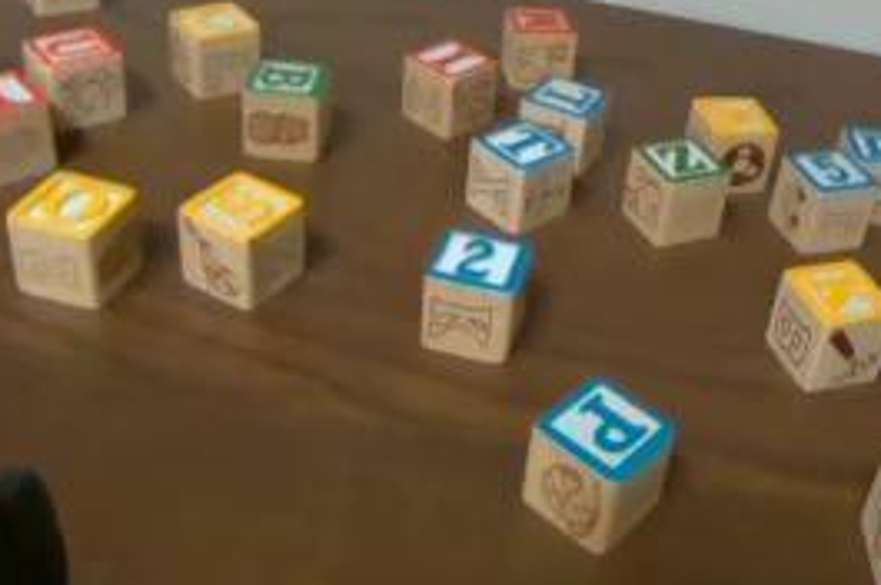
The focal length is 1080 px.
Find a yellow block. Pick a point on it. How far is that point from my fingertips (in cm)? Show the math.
Where the fingertips would meet: pixel (593, 567), depth ~ 9.5 cm
Yellow block: pixel (78, 204), depth ~ 34.9 cm
Forward = object depth - fingertip depth = 34.9 - 9.5 = 25.4 cm
Right of the fingertips ~ -16.8 cm
Down from the fingertips ~ -2.4 cm
Distance = sqrt(forward**2 + right**2 + down**2) = sqrt(25.4**2 + (-16.8)**2 + (-2.4)**2) = 30.5 cm
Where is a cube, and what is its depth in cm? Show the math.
Location: (839, 314)
Edges: (825, 263), (842, 385)
Size in the image = sqrt((842 - 825)**2 + (385 - 263)**2) = 123 px
Actual size ~ 4.2 cm
Depth = focal length * actual size / size in the image = 1080 * 4.2 / 123 = 36.9 cm
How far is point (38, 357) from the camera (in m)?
0.332
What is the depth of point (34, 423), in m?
0.311
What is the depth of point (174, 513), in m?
0.291
